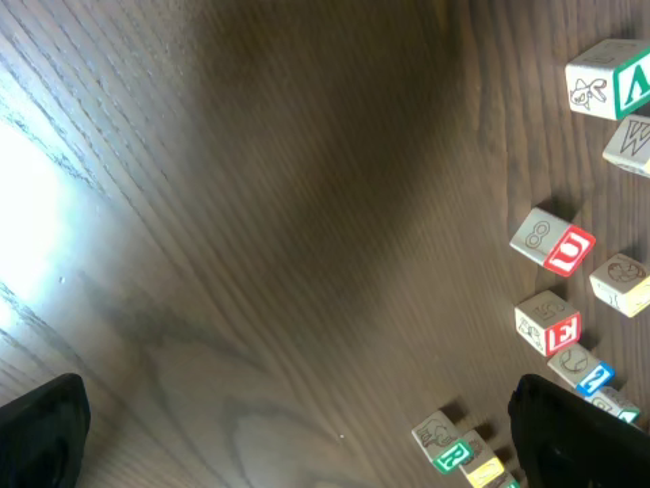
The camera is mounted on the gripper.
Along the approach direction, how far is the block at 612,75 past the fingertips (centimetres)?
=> About 17.1 centimetres along the axis.
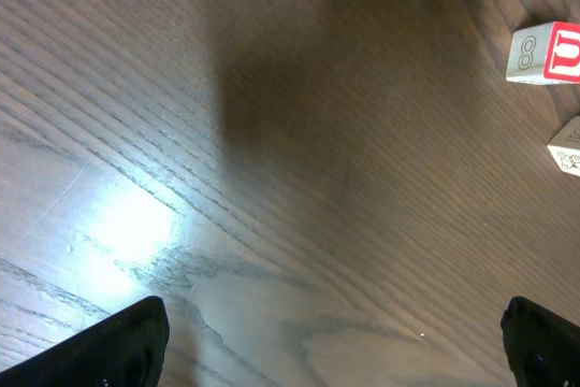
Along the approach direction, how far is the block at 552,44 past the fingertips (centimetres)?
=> About 14.1 centimetres along the axis.
